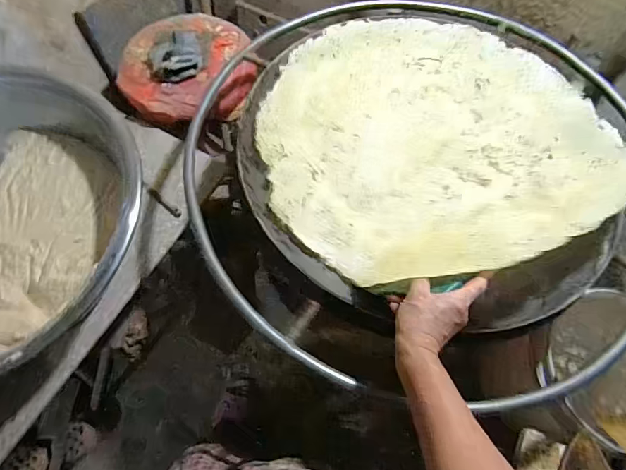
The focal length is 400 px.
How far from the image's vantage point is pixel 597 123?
0.720m

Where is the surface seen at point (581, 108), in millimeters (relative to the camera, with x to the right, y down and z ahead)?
(483, -228, 738)

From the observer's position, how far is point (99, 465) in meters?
1.180

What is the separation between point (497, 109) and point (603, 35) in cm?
38.7

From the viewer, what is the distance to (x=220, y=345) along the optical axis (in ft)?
4.411

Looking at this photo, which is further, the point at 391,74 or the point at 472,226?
the point at 391,74

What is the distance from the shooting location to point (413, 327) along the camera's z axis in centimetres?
45.4

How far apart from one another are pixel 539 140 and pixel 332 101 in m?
0.363

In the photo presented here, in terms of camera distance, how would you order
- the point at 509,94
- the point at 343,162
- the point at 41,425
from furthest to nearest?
1. the point at 41,425
2. the point at 509,94
3. the point at 343,162

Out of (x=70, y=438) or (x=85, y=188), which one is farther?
(x=70, y=438)

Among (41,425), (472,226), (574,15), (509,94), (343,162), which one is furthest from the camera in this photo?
(41,425)

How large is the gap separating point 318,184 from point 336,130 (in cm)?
11.8

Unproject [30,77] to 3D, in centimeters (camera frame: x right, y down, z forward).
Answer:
(-59.2, -32.9, 81.3)

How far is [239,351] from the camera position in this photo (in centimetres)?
133.9

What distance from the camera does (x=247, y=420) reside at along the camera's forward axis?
4.208ft

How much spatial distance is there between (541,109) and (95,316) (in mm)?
903

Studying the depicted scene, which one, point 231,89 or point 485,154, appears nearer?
point 485,154

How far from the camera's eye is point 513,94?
2.451 feet

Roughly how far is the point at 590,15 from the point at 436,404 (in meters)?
0.926

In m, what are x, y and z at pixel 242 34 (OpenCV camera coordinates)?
(-0.179, -0.502, 0.992)

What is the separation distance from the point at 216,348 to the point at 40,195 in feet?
2.499

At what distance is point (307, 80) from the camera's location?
0.723 meters

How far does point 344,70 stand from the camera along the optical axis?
74.5 centimetres
